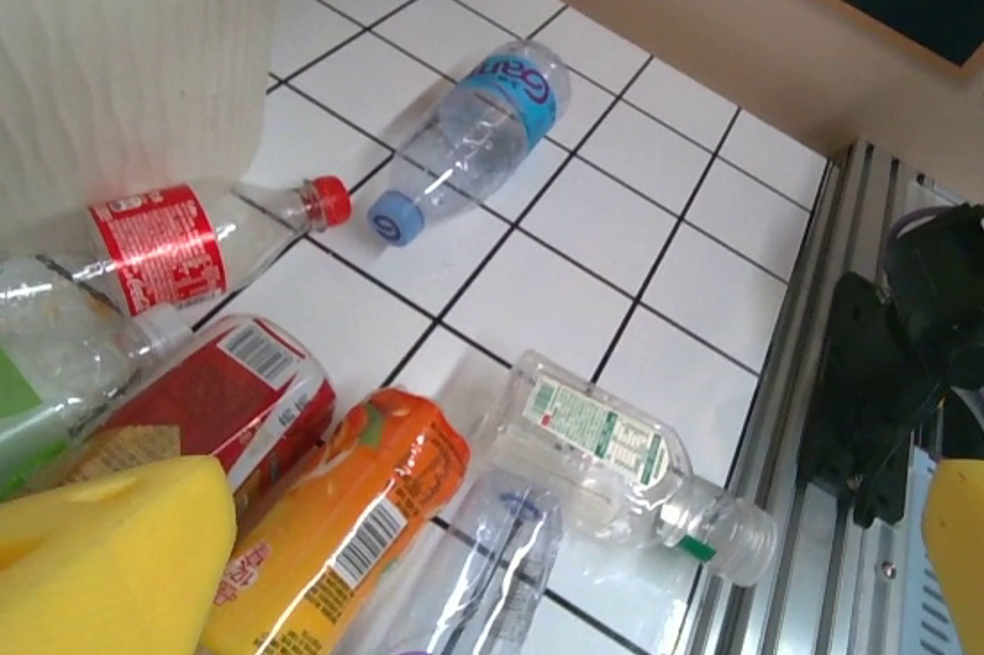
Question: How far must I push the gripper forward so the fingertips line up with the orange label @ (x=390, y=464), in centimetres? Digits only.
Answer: 16.0

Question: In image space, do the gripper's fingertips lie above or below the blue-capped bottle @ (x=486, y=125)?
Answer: below

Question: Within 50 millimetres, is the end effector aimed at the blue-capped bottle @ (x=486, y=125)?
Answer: no

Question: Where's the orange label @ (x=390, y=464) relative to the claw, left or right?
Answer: left

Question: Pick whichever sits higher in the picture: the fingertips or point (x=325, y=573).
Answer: the fingertips

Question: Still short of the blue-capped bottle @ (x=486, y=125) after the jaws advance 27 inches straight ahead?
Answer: no

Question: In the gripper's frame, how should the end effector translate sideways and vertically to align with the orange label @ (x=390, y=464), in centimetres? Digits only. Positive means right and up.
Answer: [-7.9, -15.2]

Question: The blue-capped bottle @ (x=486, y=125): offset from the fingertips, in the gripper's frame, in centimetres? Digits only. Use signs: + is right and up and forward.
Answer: [-5.6, -6.7, 37.1]

